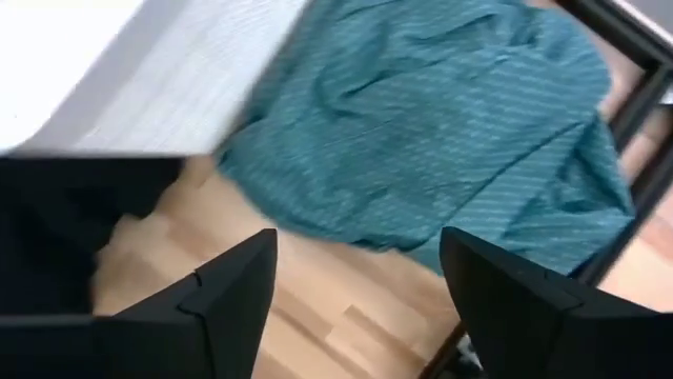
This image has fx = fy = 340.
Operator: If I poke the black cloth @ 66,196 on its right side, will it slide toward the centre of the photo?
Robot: No
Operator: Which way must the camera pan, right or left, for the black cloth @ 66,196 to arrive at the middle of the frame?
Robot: Left
